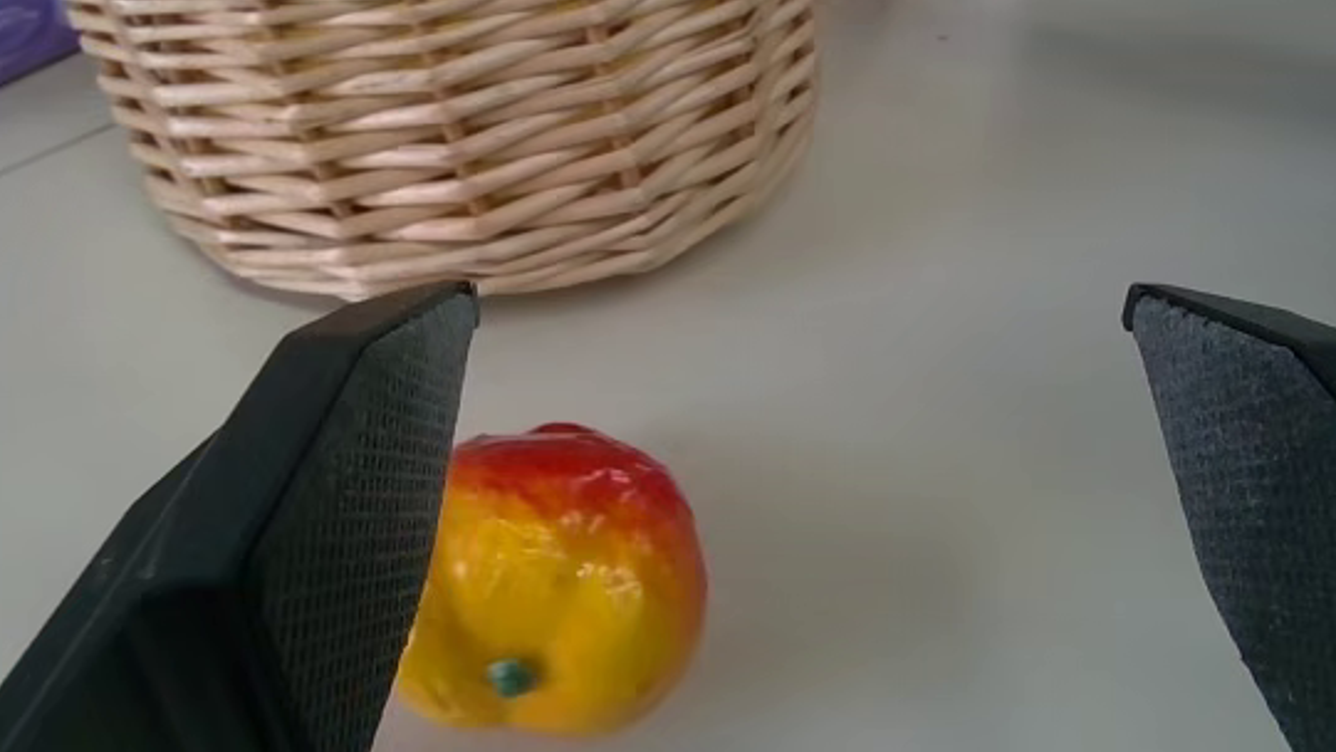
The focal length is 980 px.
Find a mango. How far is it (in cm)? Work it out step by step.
Location: (552, 580)
Endpoints: (530, 729), (603, 437)
Size in the image = sqrt((603 - 530)**2 + (729 - 437)**2) = 301 px
Real size ~ 4.6 cm
Distance = focal length * real size / size in the image = 980 * 4.6 / 301 = 15.0 cm
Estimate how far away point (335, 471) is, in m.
0.07
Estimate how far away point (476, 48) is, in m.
0.20
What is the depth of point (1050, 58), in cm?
35.3
